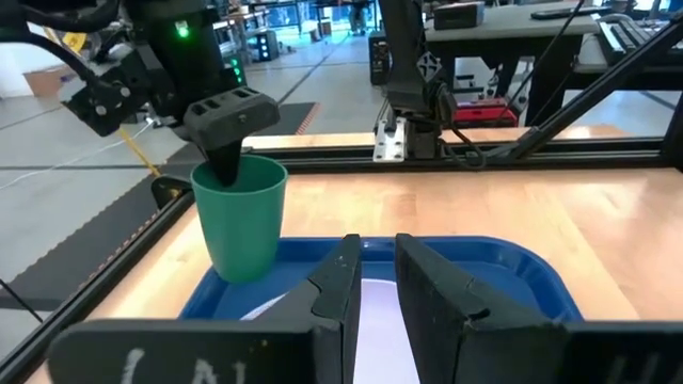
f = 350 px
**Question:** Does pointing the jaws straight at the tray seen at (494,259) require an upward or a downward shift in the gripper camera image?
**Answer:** down

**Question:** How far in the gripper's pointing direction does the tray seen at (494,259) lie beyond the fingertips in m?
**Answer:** 0.228 m

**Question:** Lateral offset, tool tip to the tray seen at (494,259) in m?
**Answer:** right by 0.150 m

